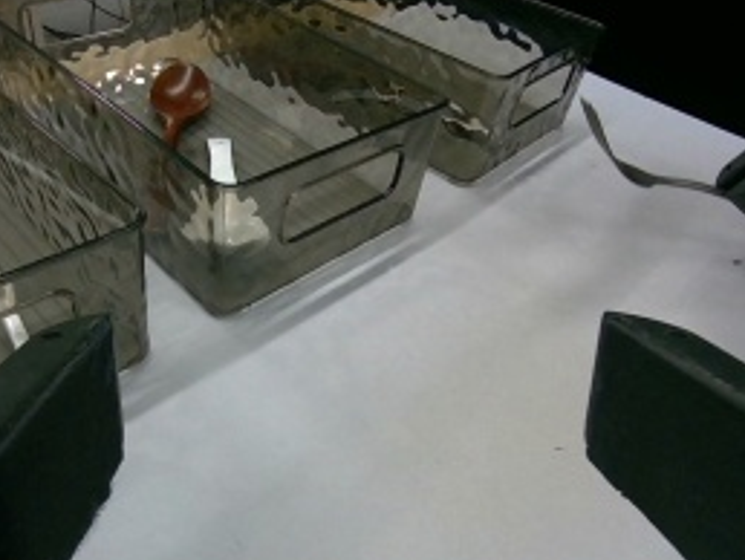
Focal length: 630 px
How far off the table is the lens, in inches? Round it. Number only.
9

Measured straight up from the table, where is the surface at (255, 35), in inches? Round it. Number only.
2

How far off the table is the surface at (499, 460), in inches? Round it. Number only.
0

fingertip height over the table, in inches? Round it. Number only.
5

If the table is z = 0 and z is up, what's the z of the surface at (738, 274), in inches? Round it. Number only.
0

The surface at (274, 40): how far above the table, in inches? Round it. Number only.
2

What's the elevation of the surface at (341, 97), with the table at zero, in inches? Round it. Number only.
2

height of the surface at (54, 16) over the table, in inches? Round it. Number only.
2

